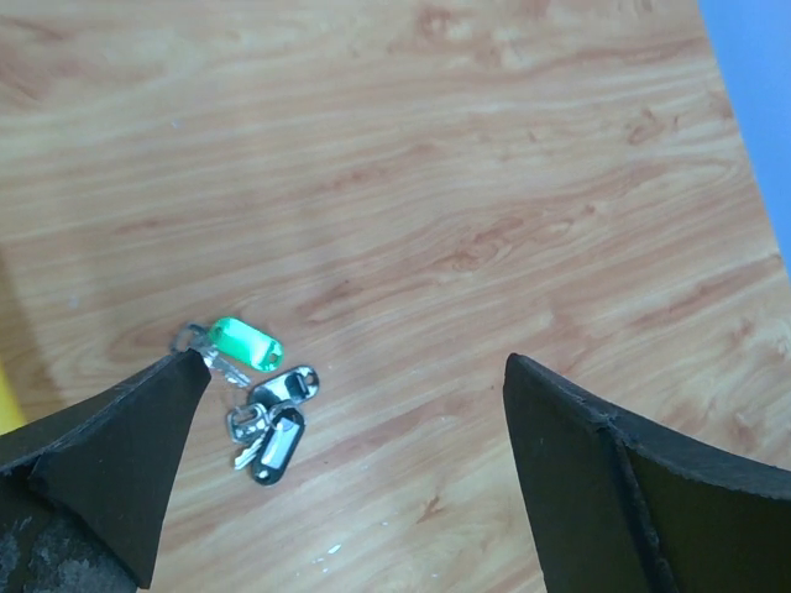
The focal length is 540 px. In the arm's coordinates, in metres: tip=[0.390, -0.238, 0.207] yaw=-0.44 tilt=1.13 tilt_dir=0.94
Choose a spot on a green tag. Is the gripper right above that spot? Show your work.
Green tag: at (244, 342)
Going straight down, the gripper lands at: (228, 387)
Gap right in the image ~ 0.006 m
Gap up in the image ~ 0.026 m
Image right, in the arm's axes = (cos(yaw), sin(yaw)) = (cos(-0.44), sin(-0.44)) = (0.905, -0.426)
Image up, in the arm's axes = (-sin(yaw), cos(yaw)) = (0.426, 0.905)
Move = gap right * image right + gap up * image up = 0.006 * (0.905, -0.426) + 0.026 * (0.426, 0.905) = (0.017, 0.021) m
Goal = tip + move = (0.390, -0.238) + (0.017, 0.021) = (0.407, -0.217) m
Distance to move = sqrt(0.017**2 + 0.021**2) = 0.027 m
Lined up (within 0.02 m)? 0.027 >= 0.02, so no
